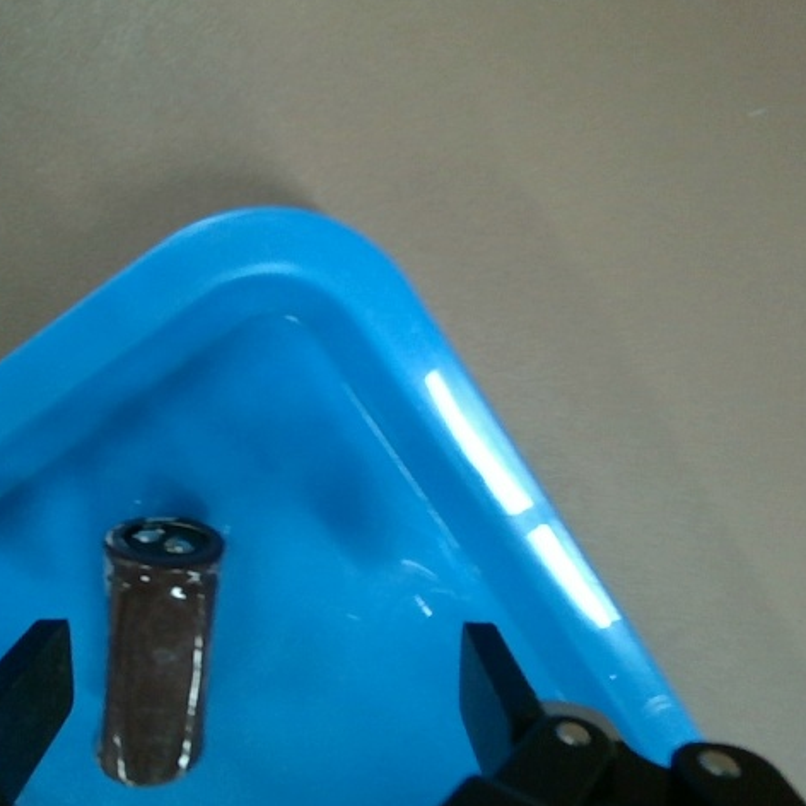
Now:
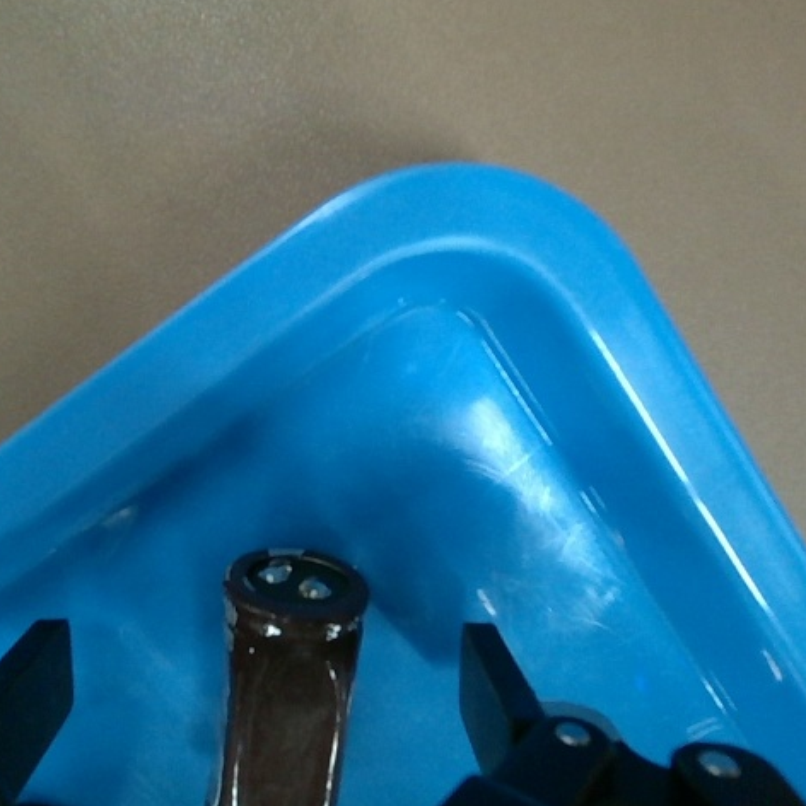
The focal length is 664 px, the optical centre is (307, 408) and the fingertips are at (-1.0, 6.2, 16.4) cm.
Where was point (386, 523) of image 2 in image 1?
[244, 492]
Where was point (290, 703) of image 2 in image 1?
[158, 636]
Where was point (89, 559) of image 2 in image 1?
out of view
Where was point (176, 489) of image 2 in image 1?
[68, 463]
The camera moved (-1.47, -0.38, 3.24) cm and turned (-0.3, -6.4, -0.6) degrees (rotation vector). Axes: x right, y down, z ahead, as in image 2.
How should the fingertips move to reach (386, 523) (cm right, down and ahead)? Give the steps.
In image 1: (244, 492)
Lens distortion: small
With the camera's turn undone = (244, 492) rotated by (0.3, 6.4, 0.6) degrees = (318, 488)
Disparity in x = 318 − 386 = -68 px
Pixels from centre = 318 − 307 = 11 px
Depth = (focal length × move right − pixels from centre × move ahead) ÷ disparity = (664 × (-1.47) − 11 × 3.24) ÷ (-68) = (-976.08 − 35.64) ÷ (-68) = -1011.72 ÷ (-68) = 14.9 cm
Right of the camera = (x − centre x) × depth ÷ focal length = (386 − 307) × 14.9 ÷ 664 = 1.8 cm
Down from the camera = (y − centre y) × depth ÷ focal length = (523 − 408) × 14.9 ÷ 664 = 2.6 cm
From the fingertips = (right, down, depth) − fingertips = (1.8, 2.6, 14.9) − (-1.0, 6.2, 16.4) = (2.8, -3.6, -1.5) cm
Between the fingers? no
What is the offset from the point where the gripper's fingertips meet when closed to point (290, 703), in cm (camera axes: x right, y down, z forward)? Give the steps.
In image 1: (158, 636)
Lens distortion: small
With the camera's turn undone = (158, 636) rotated by (0.3, 6.4, 0.6) degrees = (232, 627)
Disparity in y = 627 − 703 = -76 px
Pixels from centre = 627 − 408 = 219 px
Depth = (focal length × move down − pixels from centre × move ahead) ÷ disparity = (664 × (-0.38) − 219 × 3.24) ÷ (-76) = (-252.32 − 709.56) ÷ (-76) = -961.88 ÷ (-76) = 12.7 cm
Right of the camera = (x − centre x) × depth ÷ focal length = (290 − 307) × 12.7 ÷ 664 = -0.3 cm
Down from the camera = (y − centre y) × depth ÷ focal length = (703 − 408) × 12.7 ÷ 664 = 5.6 cm
From the fingertips = (right, down, depth) − fingertips = (-0.3, 5.6, 12.7) − (-1.0, 6.2, 16.4) = (0.7, -0.6, -3.7) cm
Between the fingers? maybe
